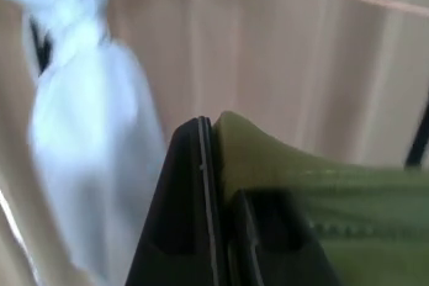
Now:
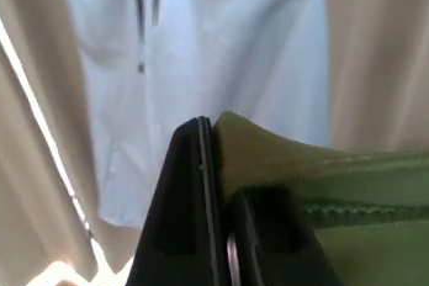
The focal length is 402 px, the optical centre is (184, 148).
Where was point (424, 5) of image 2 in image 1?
[371, 71]
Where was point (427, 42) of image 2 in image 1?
[376, 105]
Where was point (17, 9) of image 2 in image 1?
out of view
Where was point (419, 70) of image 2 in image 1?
[371, 130]
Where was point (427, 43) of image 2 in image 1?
[376, 106]
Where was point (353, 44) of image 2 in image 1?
[305, 107]
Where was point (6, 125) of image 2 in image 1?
out of view
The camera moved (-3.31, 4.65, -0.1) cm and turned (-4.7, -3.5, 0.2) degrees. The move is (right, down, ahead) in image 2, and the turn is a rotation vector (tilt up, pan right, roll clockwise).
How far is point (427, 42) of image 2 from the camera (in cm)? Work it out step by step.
Match in image 1: (376, 105)
Lens distortion: small
Without the rotation = (376, 105) rotated by (4.7, 3.5, -0.2) degrees = (410, 69)
Parallax in y = 69 - 42 = 27 px
Pixels from centre = 69 - 148 = -79 px
Depth = (focal length * move down - pixels from centre * move ahead) / parallax = (402 * 4.65 - (-79) * (-0.1)) / 27 = (1869.3 - 7.9) / 27 = 1861.4 / 27 = 68.9 cm
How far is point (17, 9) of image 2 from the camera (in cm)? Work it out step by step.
Match in image 1: out of view, so can't triangulate
Depth ~ 50.7 cm
